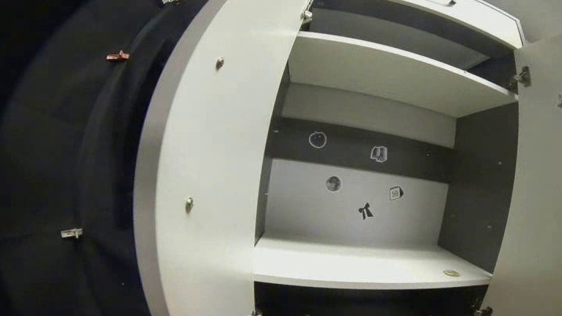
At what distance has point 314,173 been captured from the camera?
0.64 metres

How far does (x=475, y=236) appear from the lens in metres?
0.41

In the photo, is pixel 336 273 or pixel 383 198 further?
pixel 383 198

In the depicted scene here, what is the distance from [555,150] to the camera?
0.744 feet

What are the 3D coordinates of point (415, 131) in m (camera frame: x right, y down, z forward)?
(0.359, -0.095, 0.617)

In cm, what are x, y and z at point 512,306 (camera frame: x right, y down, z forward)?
(38.1, 28.0, 21.4)

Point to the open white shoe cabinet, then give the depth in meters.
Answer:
(371, 265), 0.421 meters

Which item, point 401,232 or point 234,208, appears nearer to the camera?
point 234,208

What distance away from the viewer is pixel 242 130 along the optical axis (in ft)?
0.84

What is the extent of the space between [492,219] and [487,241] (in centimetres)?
5.7

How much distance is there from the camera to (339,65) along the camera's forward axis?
509mm

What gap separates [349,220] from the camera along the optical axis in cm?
60.8

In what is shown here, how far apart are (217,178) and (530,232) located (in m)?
0.47

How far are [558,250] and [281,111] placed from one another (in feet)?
2.18

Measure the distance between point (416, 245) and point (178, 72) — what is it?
68.7cm

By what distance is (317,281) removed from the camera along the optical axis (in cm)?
35.2

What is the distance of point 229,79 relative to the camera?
191mm

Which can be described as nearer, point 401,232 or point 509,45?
point 509,45
